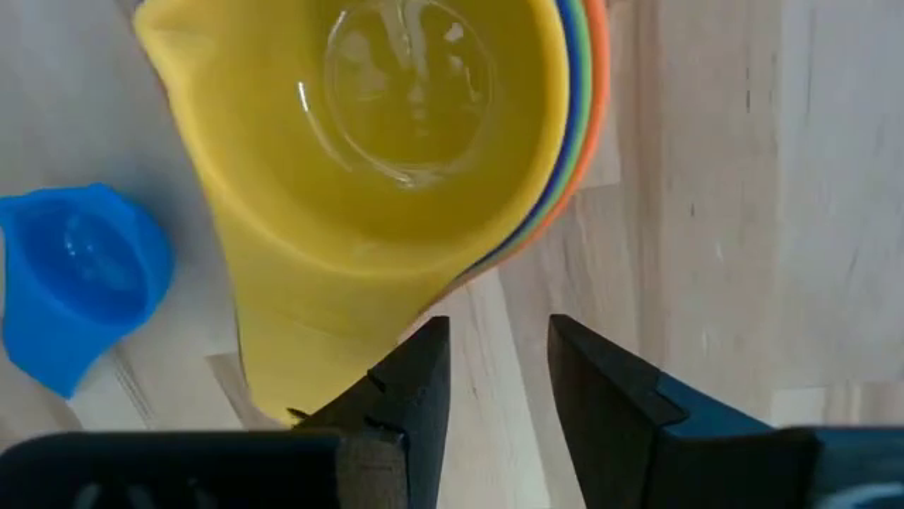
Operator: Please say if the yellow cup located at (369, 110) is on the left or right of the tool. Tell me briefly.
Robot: That's left.
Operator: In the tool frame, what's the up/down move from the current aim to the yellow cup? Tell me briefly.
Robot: It's 48 mm up.
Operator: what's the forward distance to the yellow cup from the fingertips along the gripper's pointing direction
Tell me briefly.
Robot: About 37 mm, forward only.
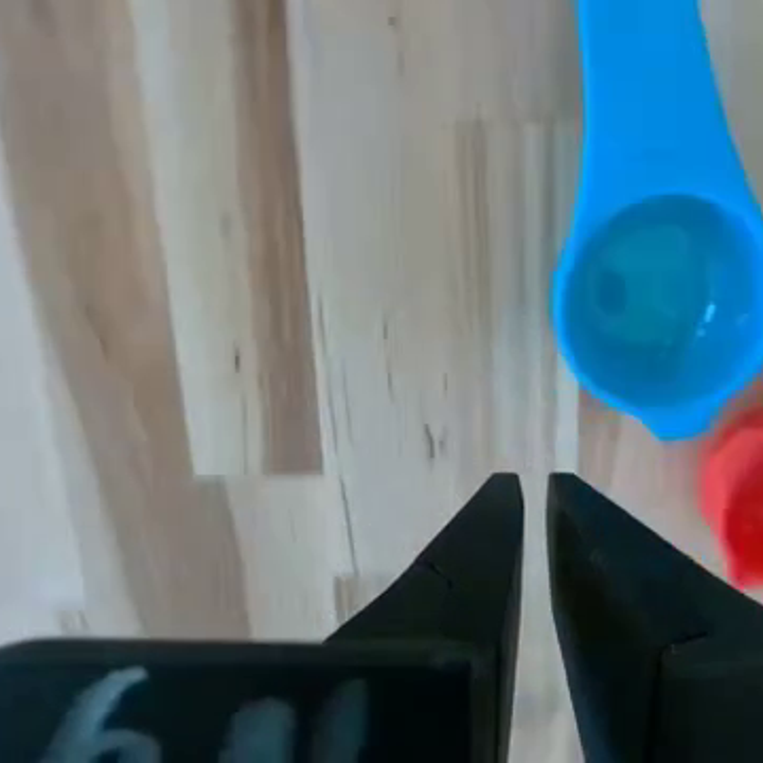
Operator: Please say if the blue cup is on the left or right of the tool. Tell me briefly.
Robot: That's right.
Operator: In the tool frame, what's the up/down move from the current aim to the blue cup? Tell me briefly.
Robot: It's 12 mm up.
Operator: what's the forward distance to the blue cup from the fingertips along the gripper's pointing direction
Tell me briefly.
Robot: About 122 mm, forward only.
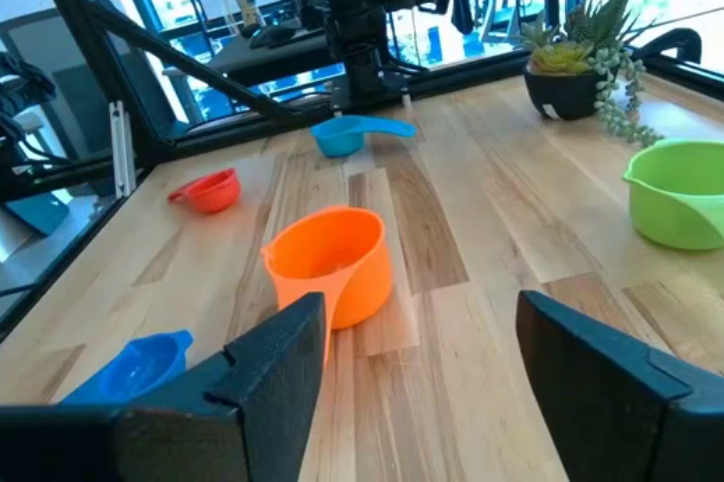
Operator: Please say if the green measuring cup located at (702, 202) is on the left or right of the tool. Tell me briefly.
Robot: That's right.
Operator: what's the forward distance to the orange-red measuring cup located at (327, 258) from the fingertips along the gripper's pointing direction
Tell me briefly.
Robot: About 219 mm, forward only.
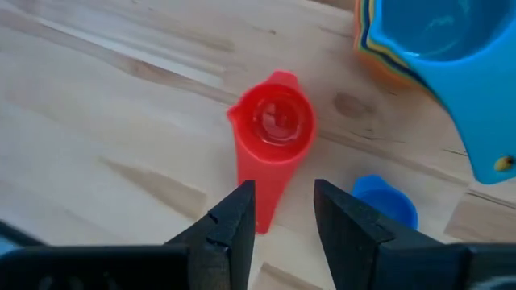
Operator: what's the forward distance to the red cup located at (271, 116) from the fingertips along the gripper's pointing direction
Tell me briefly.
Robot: About 107 mm, forward only.
